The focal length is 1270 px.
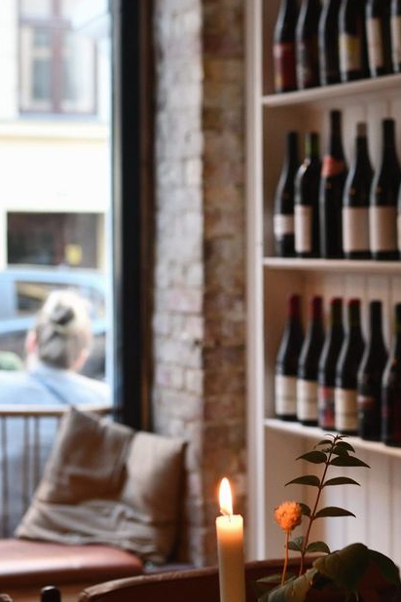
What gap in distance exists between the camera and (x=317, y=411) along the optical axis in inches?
137

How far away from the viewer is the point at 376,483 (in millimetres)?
3450

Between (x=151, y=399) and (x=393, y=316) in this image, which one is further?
(x=151, y=399)

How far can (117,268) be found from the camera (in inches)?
180

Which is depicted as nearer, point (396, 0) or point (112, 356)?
point (396, 0)

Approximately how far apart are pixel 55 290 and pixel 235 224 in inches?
31.7

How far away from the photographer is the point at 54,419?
4364mm

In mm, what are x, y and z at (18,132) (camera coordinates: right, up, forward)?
(-651, 602, 4562)

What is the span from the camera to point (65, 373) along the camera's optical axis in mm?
4607

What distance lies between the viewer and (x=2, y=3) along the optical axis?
4.51 meters

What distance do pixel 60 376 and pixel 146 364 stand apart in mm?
315

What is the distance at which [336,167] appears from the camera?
3.42 m

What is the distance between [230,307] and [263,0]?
3.49ft

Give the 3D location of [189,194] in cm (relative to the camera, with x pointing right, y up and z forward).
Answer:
(-4, 36, 423)

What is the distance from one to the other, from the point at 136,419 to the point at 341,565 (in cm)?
318

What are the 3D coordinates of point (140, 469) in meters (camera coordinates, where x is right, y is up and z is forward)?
(-0.19, -0.54, 4.14)

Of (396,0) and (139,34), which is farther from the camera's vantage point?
(139,34)

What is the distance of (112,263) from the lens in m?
4.60

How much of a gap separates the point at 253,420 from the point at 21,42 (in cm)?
160

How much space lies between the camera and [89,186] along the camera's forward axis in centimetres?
463

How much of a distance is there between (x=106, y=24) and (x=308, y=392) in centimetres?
178
